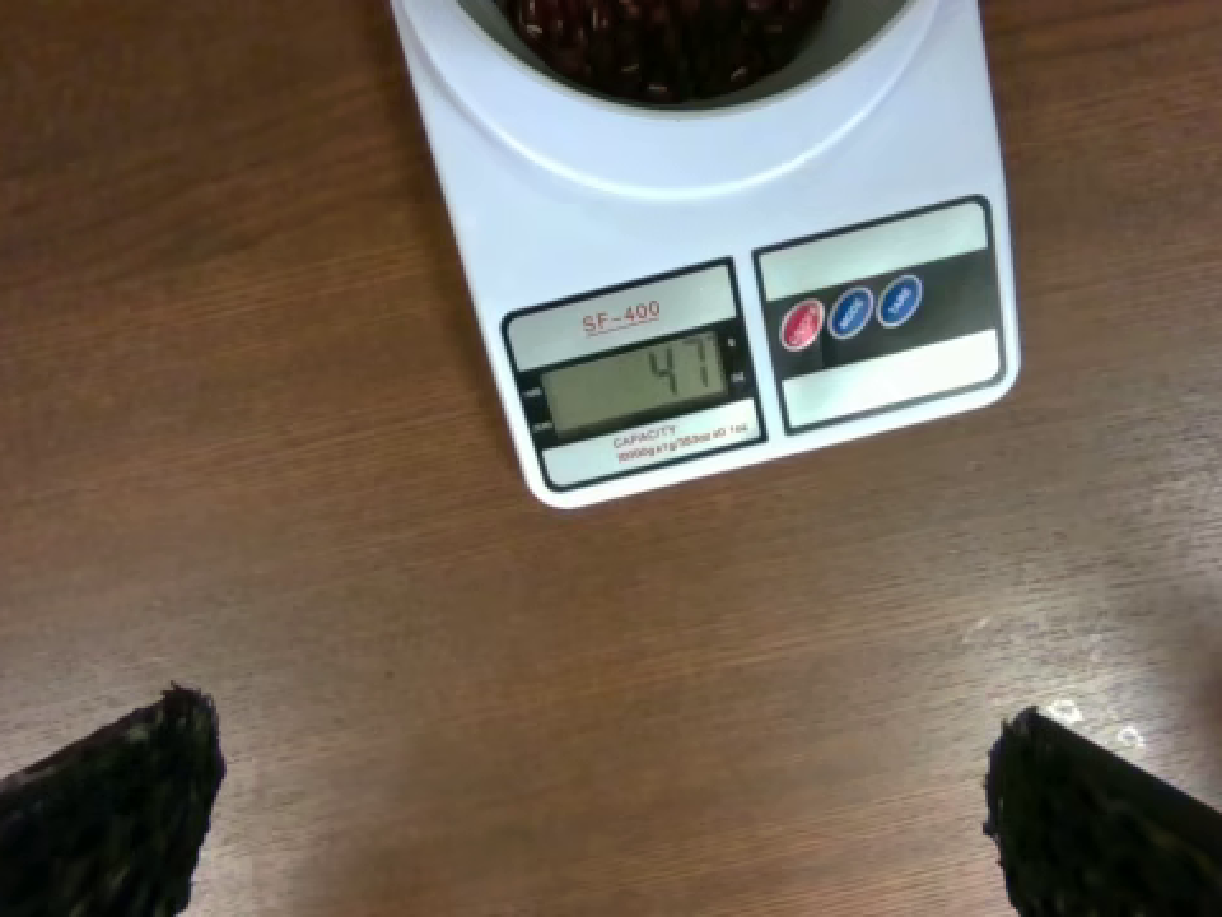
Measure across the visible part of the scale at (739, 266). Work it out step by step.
Physical size ≈ 15.2 cm
Edges: (465, 259), (997, 130)
Size in the image = √((997 - 465)² + (259 - 130)²) = 547 px
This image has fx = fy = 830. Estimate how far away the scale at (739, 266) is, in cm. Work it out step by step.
Depth = focal length · physical size / size in the image = 830 · 15.2 / 547 = 23.1 cm
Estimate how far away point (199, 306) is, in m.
0.255
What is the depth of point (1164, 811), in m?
0.072
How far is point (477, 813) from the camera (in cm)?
28.8
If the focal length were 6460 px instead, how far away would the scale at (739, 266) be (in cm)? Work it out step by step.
Depth = focal length · physical size / size in the image = 6460 · 15.2 / 547 = 179.5 cm
